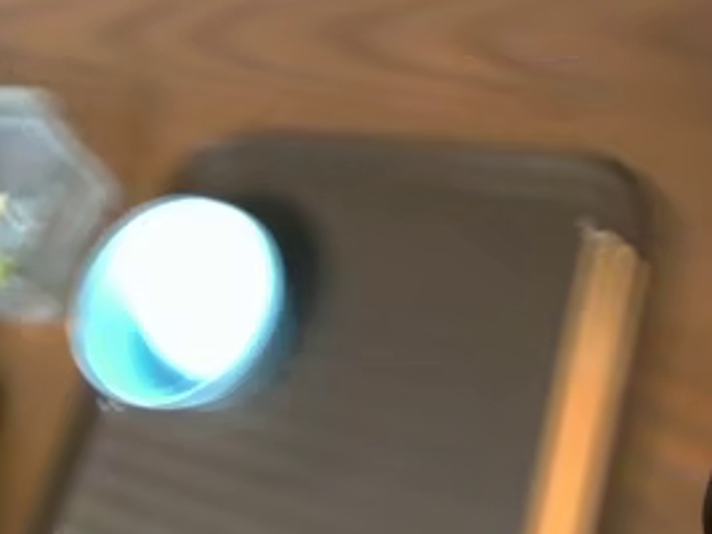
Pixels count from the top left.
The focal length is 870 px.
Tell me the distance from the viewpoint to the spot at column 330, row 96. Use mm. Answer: approximately 551mm
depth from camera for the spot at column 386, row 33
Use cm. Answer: approximately 55.6cm
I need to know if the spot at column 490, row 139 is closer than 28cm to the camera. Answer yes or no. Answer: no
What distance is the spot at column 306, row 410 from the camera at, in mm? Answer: approximately 469mm
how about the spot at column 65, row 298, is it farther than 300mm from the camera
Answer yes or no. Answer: yes
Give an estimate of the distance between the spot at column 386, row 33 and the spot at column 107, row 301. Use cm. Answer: approximately 24.6cm
